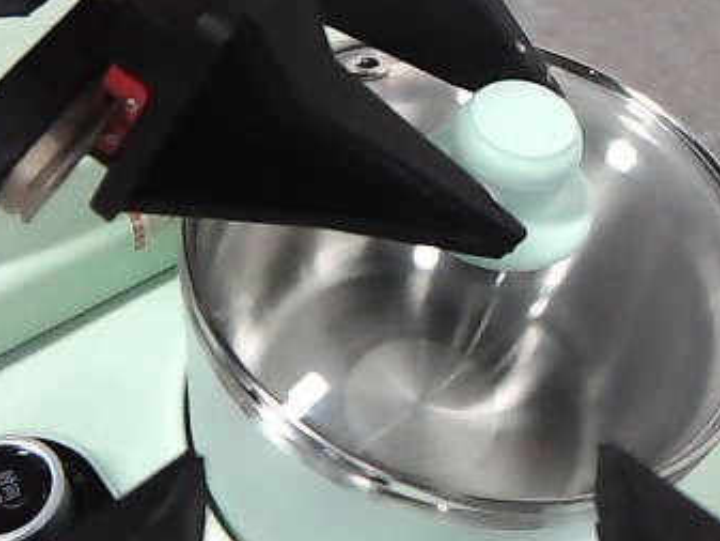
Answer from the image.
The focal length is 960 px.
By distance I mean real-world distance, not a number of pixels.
Input: Measure how far the spot at pixel (659, 82) and the spot at pixel (227, 435) are from each other.
Output: 38.4 cm
Input: Give me the depth of the spot at pixel (144, 78).
Output: 16.1 cm
Input: How far off is the spot at pixel (112, 456) from the spot at pixel (426, 16)?
Output: 16.3 cm
Input: Depth check: is the spot at pixel (659, 82) in front of the spot at pixel (227, 435) from the camera's point of view?
Output: no
